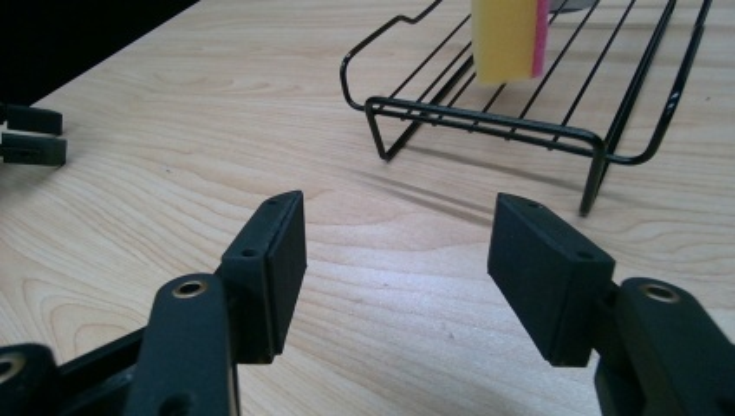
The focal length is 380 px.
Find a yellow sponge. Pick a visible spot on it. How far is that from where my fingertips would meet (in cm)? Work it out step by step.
Where the fingertips would meet: pixel (396, 236), depth ≈ 11.2 cm
Yellow sponge: pixel (508, 21), depth ≈ 16.2 cm
Forward = object depth - fingertip depth = 16.2 - 11.2 = 5.0 cm
Right of the fingertips ≈ 5.3 cm
Down from the fingertips ≈ -9.0 cm
Straight-line distance = sqrt(forward^2 + right^2 + down^2) = sqrt(5.0^2 + 5.3^2 + (-9.0)^2) = 11.6 cm
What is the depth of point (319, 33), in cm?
38.3
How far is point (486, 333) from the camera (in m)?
0.142
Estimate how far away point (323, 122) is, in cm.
26.8
